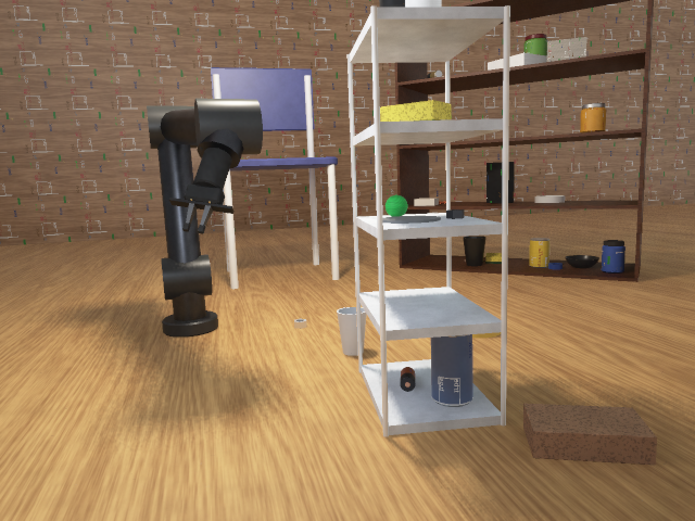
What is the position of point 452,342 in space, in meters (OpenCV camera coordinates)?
(0.162, 0.127, 0.805)

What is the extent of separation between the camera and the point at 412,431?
30.62 inches

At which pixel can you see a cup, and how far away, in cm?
(351, 329), 111.3 cm

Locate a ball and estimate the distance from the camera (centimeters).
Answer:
(395, 205), 90.6 centimeters

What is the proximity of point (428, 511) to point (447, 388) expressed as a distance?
249mm

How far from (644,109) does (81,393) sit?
1.759 m

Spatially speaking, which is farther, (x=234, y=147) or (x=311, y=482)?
(x=234, y=147)

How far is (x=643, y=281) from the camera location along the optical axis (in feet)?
5.732

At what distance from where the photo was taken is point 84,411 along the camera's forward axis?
89.7 cm

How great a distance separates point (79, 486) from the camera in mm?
672

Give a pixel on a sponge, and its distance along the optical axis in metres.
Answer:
(417, 112), 0.778 metres

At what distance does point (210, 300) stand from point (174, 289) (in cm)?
42.2

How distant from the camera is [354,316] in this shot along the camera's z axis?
110.6 cm

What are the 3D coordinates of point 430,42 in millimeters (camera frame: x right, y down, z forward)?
(130, -342, 817)

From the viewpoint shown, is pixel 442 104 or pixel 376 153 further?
pixel 442 104

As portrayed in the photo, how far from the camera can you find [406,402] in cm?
85.1

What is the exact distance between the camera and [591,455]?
26.86 inches

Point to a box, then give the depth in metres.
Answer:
[589, 433], 0.679 metres

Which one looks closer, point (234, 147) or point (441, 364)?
point (441, 364)

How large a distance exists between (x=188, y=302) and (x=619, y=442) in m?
1.009

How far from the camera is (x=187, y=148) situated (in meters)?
1.347
